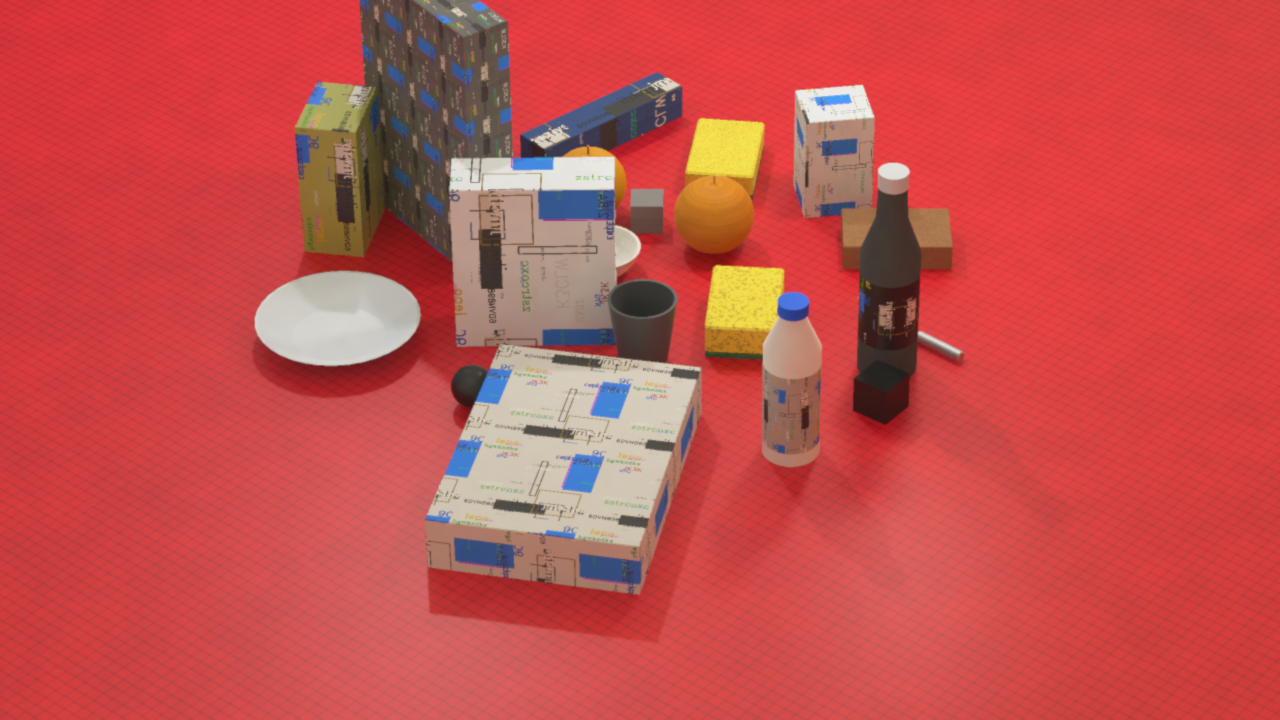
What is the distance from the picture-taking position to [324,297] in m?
3.688

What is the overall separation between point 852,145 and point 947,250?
15.5 cm

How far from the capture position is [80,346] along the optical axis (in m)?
3.638

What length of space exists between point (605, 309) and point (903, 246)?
0.319 meters

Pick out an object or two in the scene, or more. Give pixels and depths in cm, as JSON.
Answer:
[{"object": "box", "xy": [435, 100], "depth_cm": 365.6}, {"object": "bottle", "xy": [889, 279], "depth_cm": 350.0}]

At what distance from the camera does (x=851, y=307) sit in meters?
3.681

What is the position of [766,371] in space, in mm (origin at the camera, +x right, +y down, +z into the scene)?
(120, 11, 3415)

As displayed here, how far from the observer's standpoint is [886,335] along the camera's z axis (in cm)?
353.8

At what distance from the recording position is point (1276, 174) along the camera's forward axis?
12.725 feet

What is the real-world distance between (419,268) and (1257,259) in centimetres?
87.5

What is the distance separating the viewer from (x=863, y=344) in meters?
3.561

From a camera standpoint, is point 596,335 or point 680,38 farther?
point 680,38

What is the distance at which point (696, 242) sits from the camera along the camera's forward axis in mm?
3733

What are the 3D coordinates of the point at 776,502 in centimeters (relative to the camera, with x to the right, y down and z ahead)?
(13.0, 13.6, 341.6)

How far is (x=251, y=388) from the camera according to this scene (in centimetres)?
357.6

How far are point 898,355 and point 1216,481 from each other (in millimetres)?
341

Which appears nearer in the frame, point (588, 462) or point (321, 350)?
point (588, 462)

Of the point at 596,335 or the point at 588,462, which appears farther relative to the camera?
the point at 596,335
